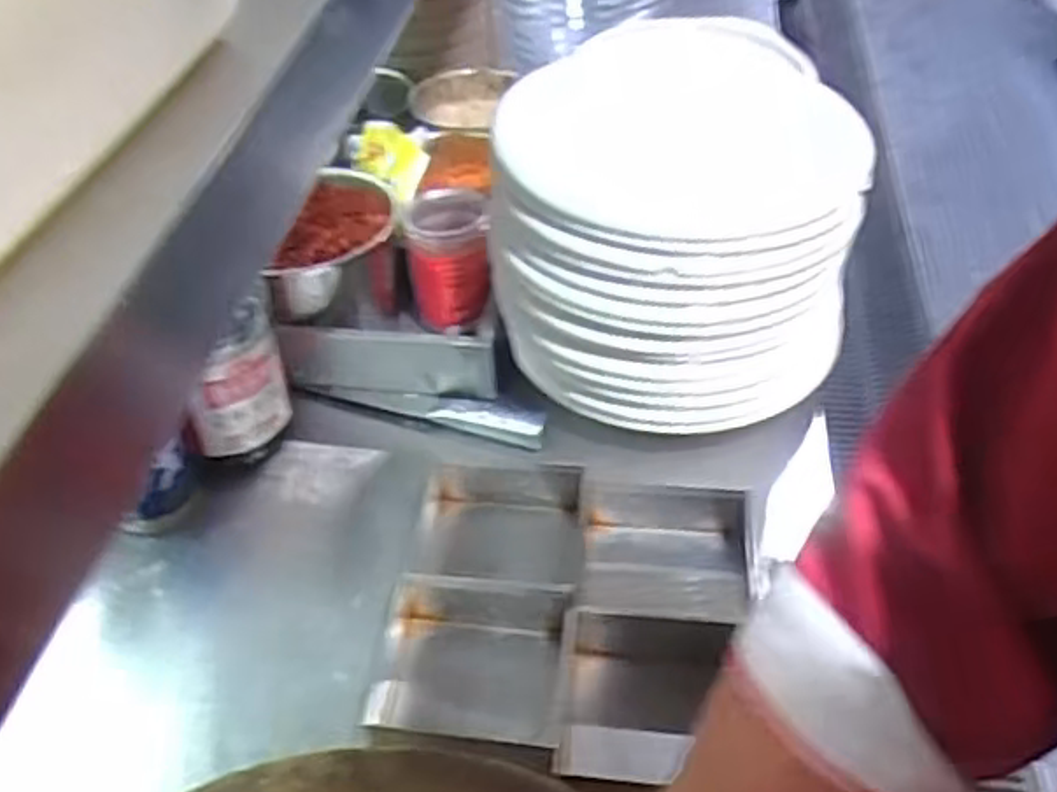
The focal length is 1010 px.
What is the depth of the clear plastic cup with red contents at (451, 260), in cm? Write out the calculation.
Opposite edges: (444, 189), (448, 331)
Real size ≈ 14.1 cm
Apparent size = √((448 - 444)² + (331 - 189)²) = 142 px
Distance = focal length · real size / apparent size = 1010 · 14.1 / 142 = 100.3 cm
